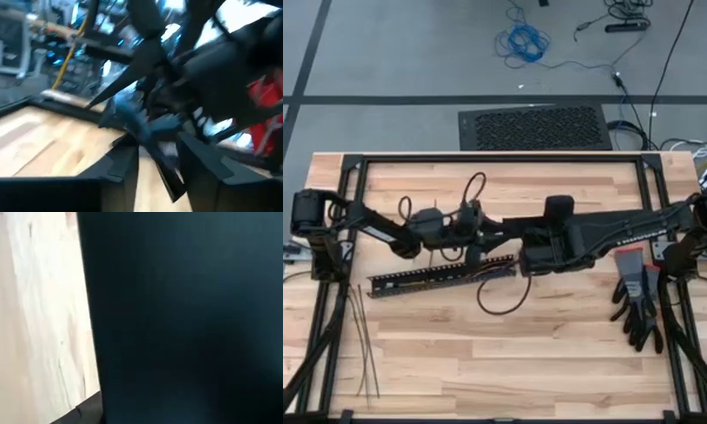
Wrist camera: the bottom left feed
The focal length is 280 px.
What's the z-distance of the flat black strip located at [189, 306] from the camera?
0.058 metres
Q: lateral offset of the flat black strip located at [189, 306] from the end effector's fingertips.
0.006 metres to the left
